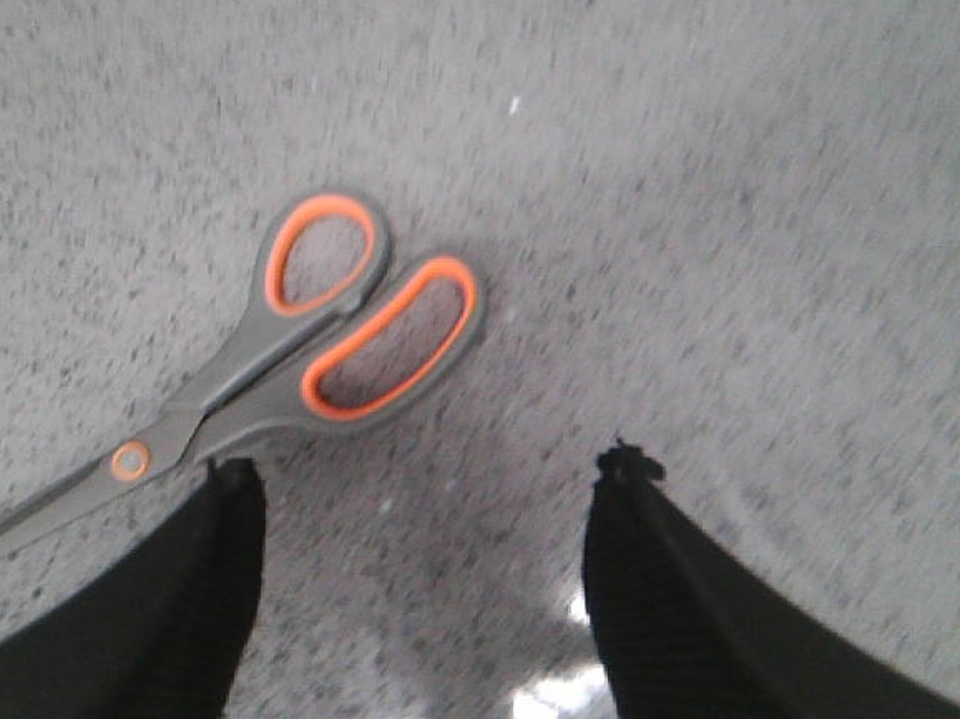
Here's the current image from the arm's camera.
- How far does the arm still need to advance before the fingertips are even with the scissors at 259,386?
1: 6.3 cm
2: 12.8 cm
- 2
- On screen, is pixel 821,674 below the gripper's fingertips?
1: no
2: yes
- 2
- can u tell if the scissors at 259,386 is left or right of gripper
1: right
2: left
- 2
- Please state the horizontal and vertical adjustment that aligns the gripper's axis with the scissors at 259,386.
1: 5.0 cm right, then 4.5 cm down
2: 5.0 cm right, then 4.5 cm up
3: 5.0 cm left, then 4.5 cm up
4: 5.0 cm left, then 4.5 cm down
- 4
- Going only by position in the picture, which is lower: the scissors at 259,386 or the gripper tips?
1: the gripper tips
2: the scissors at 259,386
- 1
